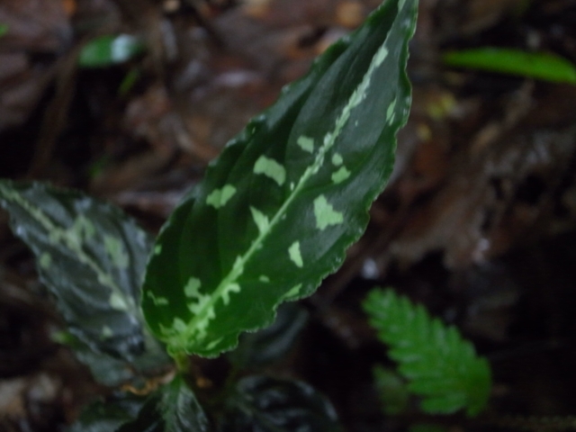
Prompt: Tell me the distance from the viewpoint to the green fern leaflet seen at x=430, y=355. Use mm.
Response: 233 millimetres.

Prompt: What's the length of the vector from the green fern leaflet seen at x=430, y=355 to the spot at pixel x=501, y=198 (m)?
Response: It comes to 0.086 metres.

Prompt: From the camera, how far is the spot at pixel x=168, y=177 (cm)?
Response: The spot at pixel x=168, y=177 sits about 29.8 centimetres away.

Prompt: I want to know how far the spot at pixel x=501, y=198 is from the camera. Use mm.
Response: The depth is 295 millimetres.

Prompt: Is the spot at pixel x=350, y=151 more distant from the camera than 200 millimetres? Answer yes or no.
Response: No

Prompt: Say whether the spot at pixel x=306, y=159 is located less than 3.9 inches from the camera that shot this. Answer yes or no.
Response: No

